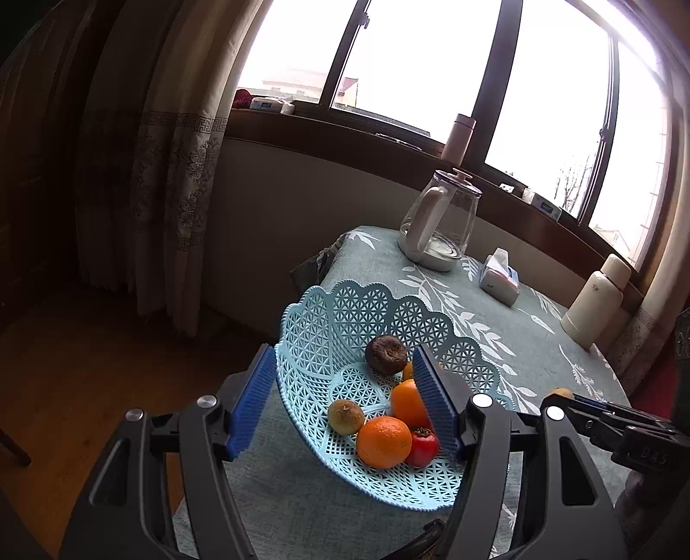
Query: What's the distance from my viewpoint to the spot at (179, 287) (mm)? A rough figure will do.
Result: 855 mm
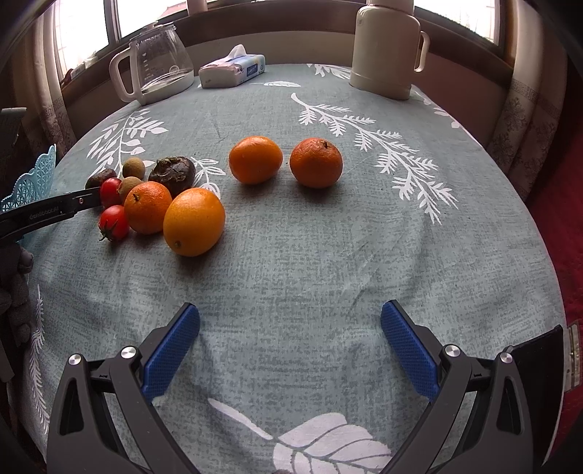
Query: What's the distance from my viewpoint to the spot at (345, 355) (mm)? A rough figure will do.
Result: 96 mm
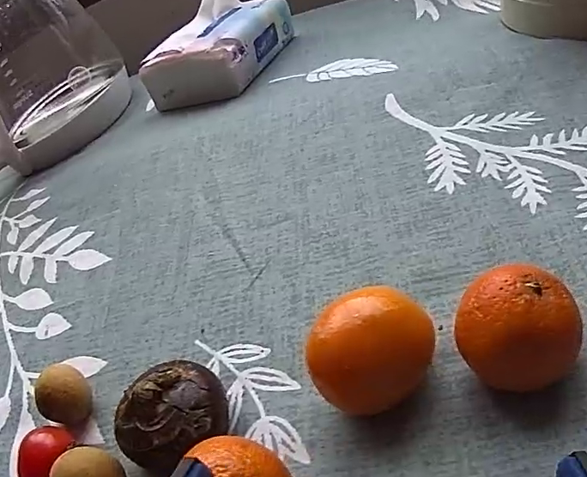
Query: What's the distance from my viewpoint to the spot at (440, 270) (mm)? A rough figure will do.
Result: 200 mm
